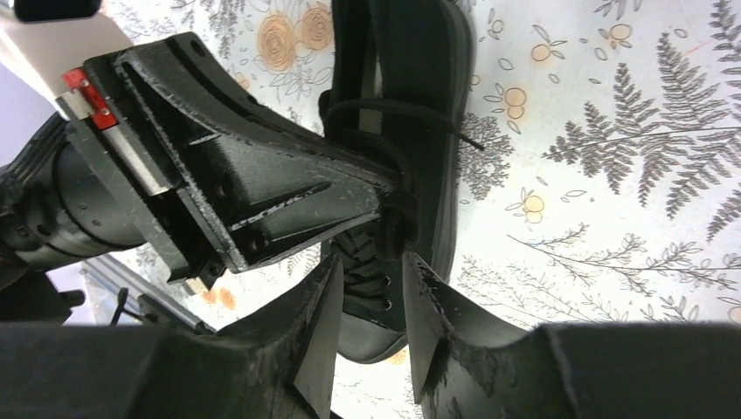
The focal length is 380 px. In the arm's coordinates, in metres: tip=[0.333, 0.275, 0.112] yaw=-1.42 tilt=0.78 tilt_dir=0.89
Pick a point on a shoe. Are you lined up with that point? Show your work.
Shoe: at (418, 30)
Going straight down, the gripper lands at: (383, 252)
Gap right in the image ~ -0.012 m (as if seen from straight overhead; perspective puts the point's pixel right of the landing spot)
Gap up in the image ~ 0.089 m
Image right, in the arm's axes = (cos(yaw), sin(yaw)) = (cos(-1.42), sin(-1.42)) = (0.150, -0.989)
Image up, in the arm's axes = (-sin(yaw), cos(yaw)) = (0.989, 0.150)
Move = gap right * image right + gap up * image up = -0.012 * (0.150, -0.989) + 0.089 * (0.989, 0.150) = (0.086, 0.025) m
New position = tip + move = (0.333, 0.275) + (0.086, 0.025) = (0.419, 0.300) m
Distance to move = sqrt(0.086**2 + 0.025**2) = 0.090 m
Lined up (within 0.02 m)? 0.090 >= 0.02, so no
